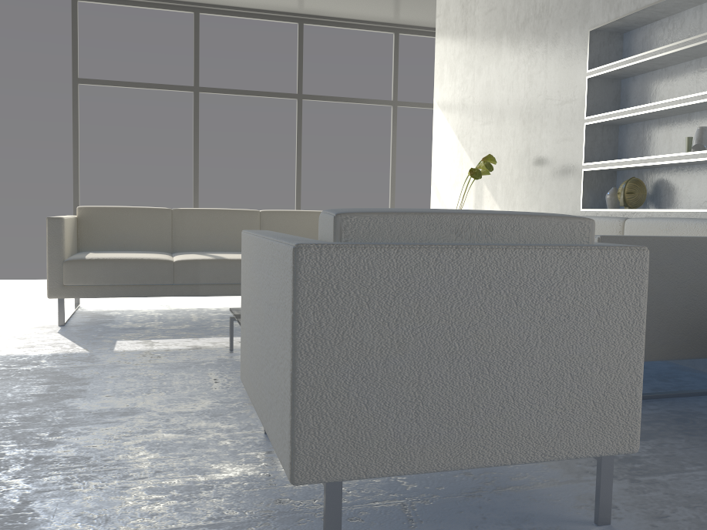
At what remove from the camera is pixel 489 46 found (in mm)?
4831

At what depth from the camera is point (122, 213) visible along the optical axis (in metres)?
4.33

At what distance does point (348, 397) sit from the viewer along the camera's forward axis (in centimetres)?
125

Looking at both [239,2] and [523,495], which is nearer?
[523,495]

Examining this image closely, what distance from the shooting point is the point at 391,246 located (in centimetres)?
125

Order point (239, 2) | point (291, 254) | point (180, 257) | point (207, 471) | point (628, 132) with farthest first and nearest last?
point (239, 2) → point (180, 257) → point (628, 132) → point (207, 471) → point (291, 254)

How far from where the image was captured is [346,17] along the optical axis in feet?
21.3

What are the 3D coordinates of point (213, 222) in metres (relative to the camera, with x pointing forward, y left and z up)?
(4.48, 0.92, 0.28)

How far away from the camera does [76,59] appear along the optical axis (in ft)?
19.6

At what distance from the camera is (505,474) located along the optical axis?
172cm

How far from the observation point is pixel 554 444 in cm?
137

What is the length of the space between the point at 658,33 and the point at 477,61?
168 centimetres

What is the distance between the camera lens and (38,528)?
4.56 feet

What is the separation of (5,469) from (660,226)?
8.22 ft

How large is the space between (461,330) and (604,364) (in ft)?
1.09

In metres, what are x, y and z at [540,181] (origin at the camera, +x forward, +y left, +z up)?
(4.18, -1.15, 0.51)

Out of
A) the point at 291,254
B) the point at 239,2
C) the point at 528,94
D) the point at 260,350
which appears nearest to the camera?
the point at 291,254

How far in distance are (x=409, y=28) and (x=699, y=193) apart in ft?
13.7

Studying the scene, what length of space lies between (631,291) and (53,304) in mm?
4063

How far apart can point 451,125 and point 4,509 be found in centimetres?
457

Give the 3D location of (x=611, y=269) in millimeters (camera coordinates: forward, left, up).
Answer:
(1376, -523, -9)

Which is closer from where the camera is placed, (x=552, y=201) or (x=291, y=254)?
(x=291, y=254)

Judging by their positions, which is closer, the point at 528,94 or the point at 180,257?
the point at 180,257
